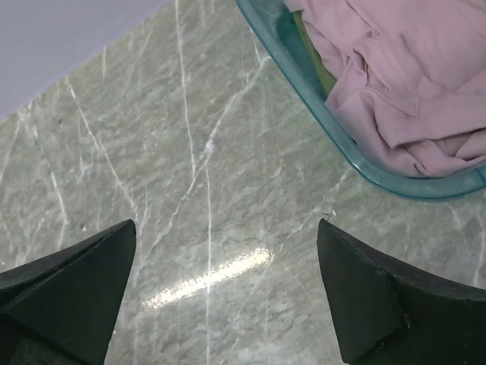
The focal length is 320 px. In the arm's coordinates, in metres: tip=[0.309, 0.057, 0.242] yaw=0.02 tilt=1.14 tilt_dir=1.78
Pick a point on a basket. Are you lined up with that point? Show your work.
Basket: pixel (313, 109)
Going straight down, the gripper lands at: (307, 250)
Error right in the picture: about 0.027 m
Error up in the picture: about 0.130 m
Picture right, in the arm's axes = (cos(yaw), sin(yaw)) = (cos(0.02), sin(0.02)) = (1.000, 0.020)
Picture up, in the arm's axes = (-sin(yaw), cos(yaw)) = (-0.020, 1.000)
Move = error right * picture right + error up * picture up = 0.027 * (1.000, 0.020) + 0.130 * (-0.020, 1.000) = (0.024, 0.131) m
Goal = tip + move = (0.309, 0.057) + (0.024, 0.131) = (0.333, 0.188) m
Length of the move = sqrt(0.024^2 + 0.131^2) = 0.133 m
Lined up (within 0.02 m)? 0.133 >= 0.02, so no
